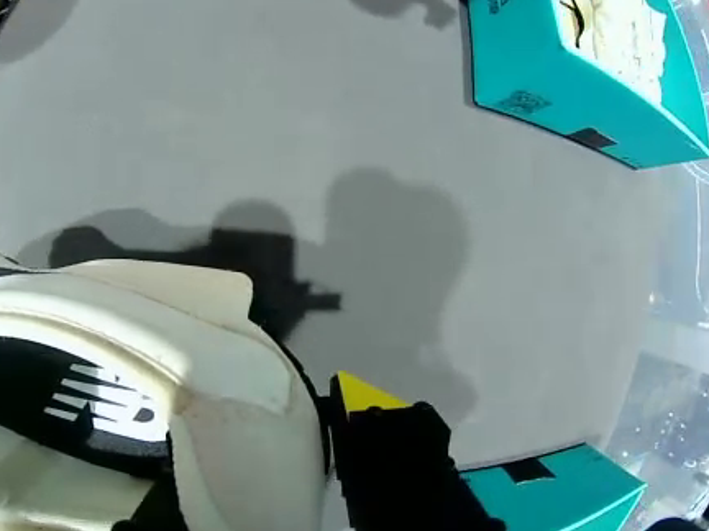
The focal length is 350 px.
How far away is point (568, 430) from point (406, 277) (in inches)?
13.23

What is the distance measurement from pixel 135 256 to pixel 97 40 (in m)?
0.245

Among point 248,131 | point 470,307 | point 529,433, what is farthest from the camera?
point 529,433

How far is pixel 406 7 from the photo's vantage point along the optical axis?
289 millimetres

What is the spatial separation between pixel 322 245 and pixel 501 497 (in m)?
0.328

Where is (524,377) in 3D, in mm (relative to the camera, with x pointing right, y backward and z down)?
(194, -345, 126)

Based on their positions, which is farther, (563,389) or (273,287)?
(563,389)

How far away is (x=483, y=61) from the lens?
282 millimetres

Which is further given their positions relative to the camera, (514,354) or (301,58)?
(514,354)

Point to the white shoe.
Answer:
[104,397]

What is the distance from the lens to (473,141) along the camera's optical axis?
1.022 ft

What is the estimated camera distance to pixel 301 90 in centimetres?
28.0

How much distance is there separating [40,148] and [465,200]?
1.430ft

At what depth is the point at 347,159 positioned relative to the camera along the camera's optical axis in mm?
292

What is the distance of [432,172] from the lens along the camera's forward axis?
307 mm

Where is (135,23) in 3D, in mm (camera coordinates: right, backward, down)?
(-217, -240, -251)

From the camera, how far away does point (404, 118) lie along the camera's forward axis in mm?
298

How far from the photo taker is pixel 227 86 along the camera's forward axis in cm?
26.7
